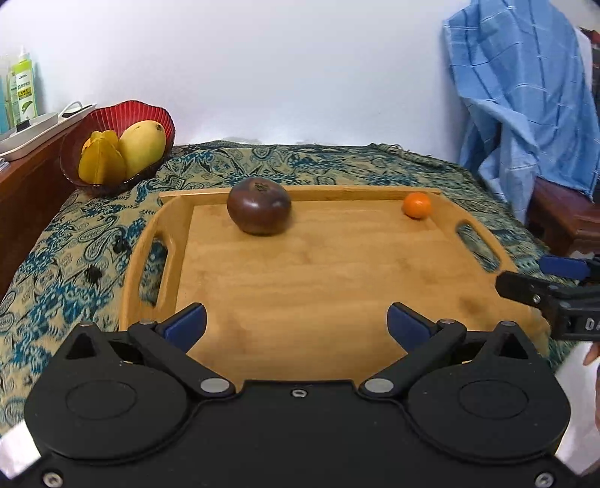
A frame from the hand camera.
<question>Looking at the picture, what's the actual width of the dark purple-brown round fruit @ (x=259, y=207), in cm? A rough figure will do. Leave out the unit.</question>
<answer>7</answer>
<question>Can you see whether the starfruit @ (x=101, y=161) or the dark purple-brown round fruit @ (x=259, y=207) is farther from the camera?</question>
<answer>starfruit</answer>
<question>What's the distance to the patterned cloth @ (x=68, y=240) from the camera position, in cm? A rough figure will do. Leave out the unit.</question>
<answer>28</answer>
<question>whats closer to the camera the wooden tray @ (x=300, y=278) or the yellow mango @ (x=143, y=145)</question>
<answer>wooden tray</answer>
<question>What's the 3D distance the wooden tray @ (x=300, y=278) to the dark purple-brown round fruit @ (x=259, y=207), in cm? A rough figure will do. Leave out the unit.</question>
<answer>8</answer>
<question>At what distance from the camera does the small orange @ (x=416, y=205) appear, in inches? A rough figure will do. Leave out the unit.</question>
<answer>13</answer>
